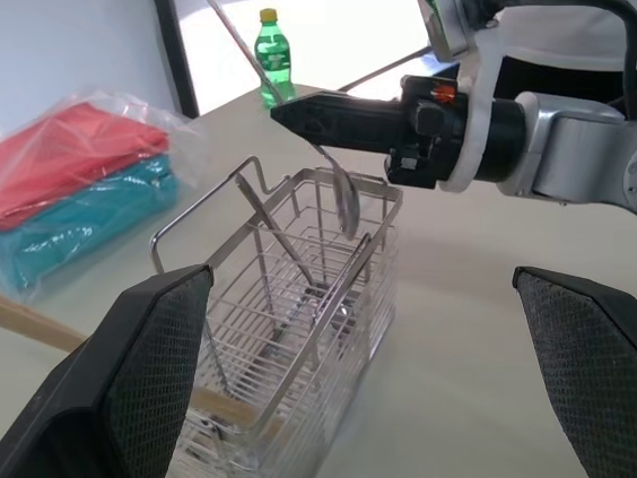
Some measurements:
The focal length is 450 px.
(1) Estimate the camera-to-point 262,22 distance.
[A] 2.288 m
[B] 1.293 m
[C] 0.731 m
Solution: [C]
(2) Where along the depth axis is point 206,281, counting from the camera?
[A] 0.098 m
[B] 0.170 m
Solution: [A]
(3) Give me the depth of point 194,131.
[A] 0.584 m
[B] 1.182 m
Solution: [A]
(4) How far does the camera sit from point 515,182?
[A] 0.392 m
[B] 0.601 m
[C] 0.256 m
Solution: [C]
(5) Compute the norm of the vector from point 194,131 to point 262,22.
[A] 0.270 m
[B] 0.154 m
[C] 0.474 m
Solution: [A]
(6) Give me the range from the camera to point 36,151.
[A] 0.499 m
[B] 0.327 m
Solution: [A]
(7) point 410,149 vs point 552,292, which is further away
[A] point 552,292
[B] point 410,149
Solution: [B]
